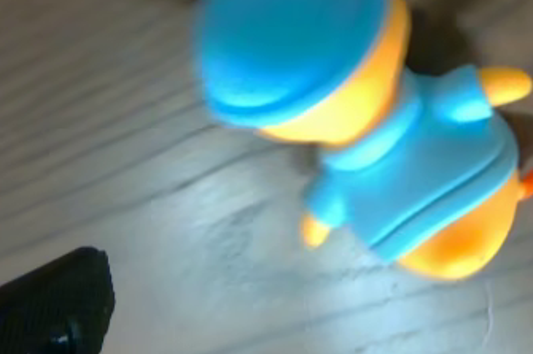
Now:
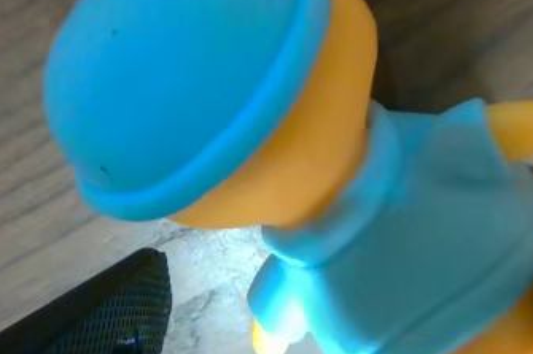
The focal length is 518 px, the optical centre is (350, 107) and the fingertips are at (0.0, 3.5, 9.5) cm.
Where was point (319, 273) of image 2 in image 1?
[365, 173]
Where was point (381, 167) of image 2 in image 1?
[405, 106]
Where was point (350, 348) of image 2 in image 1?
[375, 228]
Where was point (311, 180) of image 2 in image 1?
[361, 112]
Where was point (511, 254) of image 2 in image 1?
[487, 169]
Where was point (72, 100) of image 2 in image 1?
[218, 51]
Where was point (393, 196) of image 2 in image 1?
[412, 126]
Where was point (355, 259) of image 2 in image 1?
[390, 164]
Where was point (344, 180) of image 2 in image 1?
[381, 114]
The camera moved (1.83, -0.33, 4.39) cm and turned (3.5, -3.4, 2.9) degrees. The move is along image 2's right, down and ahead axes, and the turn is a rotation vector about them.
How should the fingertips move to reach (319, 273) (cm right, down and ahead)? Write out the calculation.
Same point in image 1: (365, 173)
Lens distortion: small
With the camera's turn undone = (365, 173) rotated by (-3.5, 3.4, -2.9) degrees = (400, 204)
Shift in x = 400 − 319 = 81 px
Pixels from centre = 400 − 350 = 50 px
Depth = (focal length × move right − pixels from centre × move ahead) / shift = (518 × 1.83 − 50 × 4.39) / 81 = (947.94 − 219.5) / 81 = 728.44 / 81 = 9.0 cm
Right of the camera = (x − centre x) × depth / focal length = (319 − 350) × 9.0 / 518 = -0.5 cm
Down from the camera = (y − centre y) × depth / focal length = (273 − 107) × 9.0 / 518 = 2.9 cm
From the fingertips = (right, down, depth) − fingertips = (-0.5, 2.9, 9.0) − (0.0, 3.5, 9.5) = (-0.5, -0.6, -0.5) cm
Is that point where the fingertips would close? yes
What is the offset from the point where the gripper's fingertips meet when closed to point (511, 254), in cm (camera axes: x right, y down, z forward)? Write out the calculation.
Same point in image 1: (487, 169)
Lens distortion: small
With the camera's turn undone = (487, 169) rotated by (-3.5, 3.4, -2.9) degrees = (526, 195)
Shift in y = 195 − 254 = -59 px
Pixels from centre = 195 − 107 = 88 px
Depth = (focal length × move down − pixels from centre × move ahead) / shift = (518 × (-0.33) − 88 × 4.39) / (-59) = (-170.94 − 386.32) / (-59) = -557.26 / (-59) = 9.4 cm
Right of the camera = (x − centre x) × depth / focal length = (511 − 350) × 9.4 / 518 = 2.9 cm
Down from the camera = (y − centre y) × depth / focal length = (254 − 107) × 9.4 / 518 = 2.7 cm
From the fingertips = (right, down, depth) − fingertips = (2.9, 2.7, 9.4) − (0.0, 3.5, 9.5) = (2.9, -0.8, -0.1) cm
Is that point where the fingertips would close? maybe
